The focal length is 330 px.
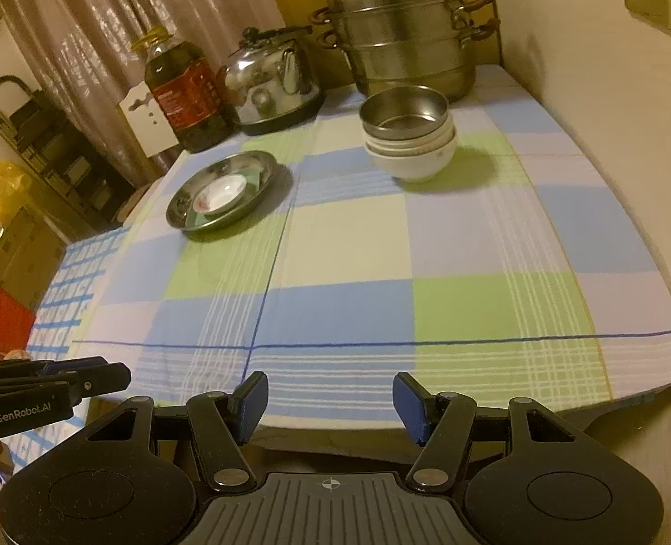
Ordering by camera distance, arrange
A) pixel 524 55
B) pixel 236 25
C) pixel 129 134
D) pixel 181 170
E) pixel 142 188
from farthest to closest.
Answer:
pixel 142 188 > pixel 129 134 > pixel 236 25 > pixel 181 170 > pixel 524 55

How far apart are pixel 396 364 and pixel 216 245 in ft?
1.104

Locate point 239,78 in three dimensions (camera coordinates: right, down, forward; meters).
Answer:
(-0.208, -0.433, 0.645)

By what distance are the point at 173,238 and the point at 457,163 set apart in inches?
19.06

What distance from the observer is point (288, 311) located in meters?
0.373

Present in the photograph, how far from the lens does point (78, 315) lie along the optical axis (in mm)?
1017

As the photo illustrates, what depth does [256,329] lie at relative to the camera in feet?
1.224

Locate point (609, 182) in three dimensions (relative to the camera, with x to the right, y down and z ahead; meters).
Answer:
(0.388, -0.136, 0.352)

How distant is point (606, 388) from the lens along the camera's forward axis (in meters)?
0.210

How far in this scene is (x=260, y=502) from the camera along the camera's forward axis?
0.154ft

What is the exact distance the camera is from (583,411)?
21.2 centimetres

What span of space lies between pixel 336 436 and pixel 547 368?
19.6 centimetres

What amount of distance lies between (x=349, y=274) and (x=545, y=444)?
32.5 cm

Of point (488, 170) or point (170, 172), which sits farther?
point (170, 172)

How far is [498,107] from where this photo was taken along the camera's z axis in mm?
542

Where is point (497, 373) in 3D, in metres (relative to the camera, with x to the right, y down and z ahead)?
(0.139, 0.084, 0.258)

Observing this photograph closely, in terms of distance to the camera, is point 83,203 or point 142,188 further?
point 142,188

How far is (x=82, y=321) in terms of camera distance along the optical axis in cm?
49.2

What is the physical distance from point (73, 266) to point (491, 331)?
5.740 ft

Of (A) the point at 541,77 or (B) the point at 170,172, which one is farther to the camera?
(B) the point at 170,172

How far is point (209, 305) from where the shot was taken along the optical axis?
0.418m

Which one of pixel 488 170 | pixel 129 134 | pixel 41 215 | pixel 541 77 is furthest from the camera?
pixel 129 134

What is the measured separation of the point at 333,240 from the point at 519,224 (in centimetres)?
22.9
